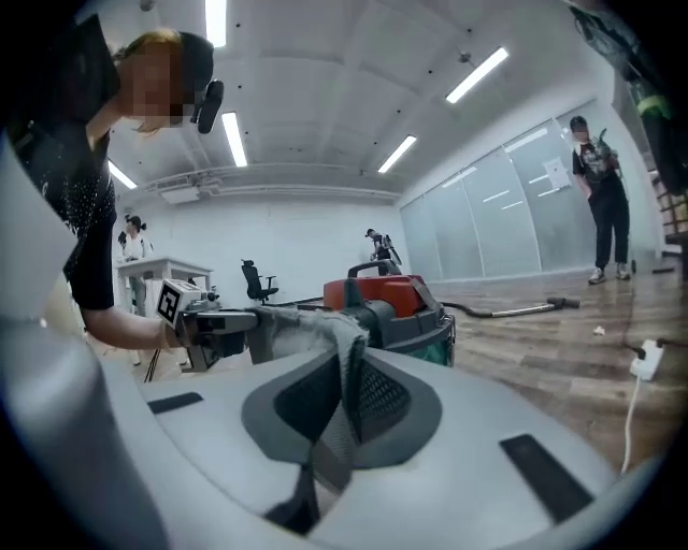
- the surface at (226, 196) / the surface at (467, 149) distance (metres): 6.01
- the surface at (433, 232) camera distance (metres): 3.91
- measured depth of the surface at (248, 252) (metres): 3.74
- farther from camera (the surface at (376, 176) vs the surface at (405, 305)): surface at (376, 176)
